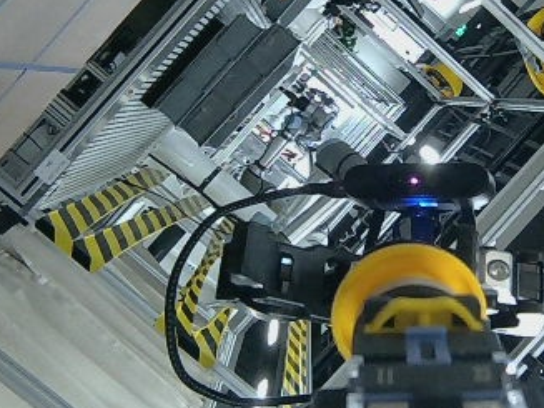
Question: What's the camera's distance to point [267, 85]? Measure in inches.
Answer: 87.2 inches

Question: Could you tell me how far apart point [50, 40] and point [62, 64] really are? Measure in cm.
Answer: 13.5 centimeters

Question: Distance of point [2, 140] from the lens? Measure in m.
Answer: 1.310 meters

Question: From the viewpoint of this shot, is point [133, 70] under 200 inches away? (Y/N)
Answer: Y

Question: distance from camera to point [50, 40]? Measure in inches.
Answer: 43.6 inches

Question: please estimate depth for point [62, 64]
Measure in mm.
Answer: 1241 millimeters

